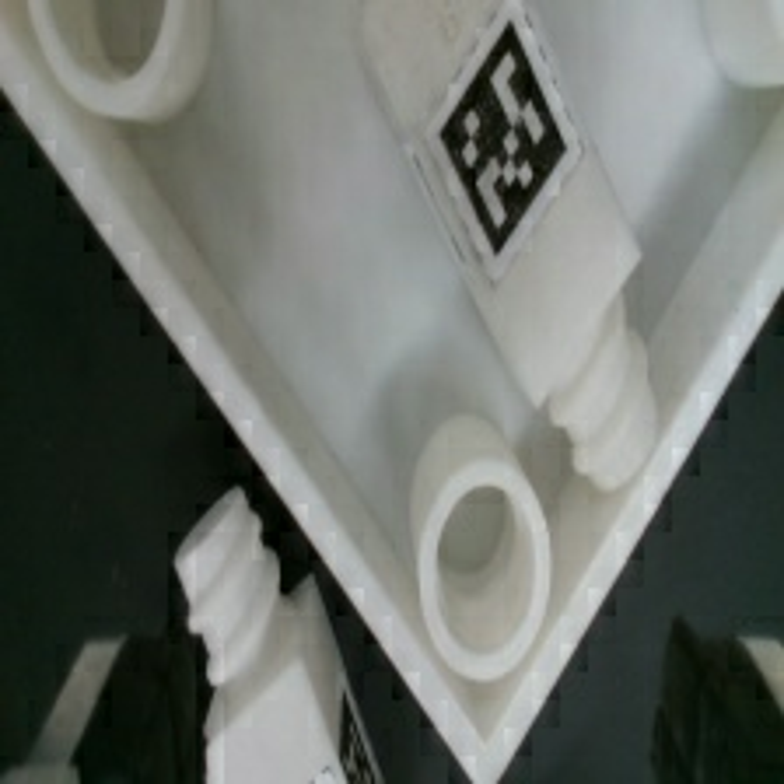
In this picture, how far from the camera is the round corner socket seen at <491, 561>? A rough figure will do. around 6 inches
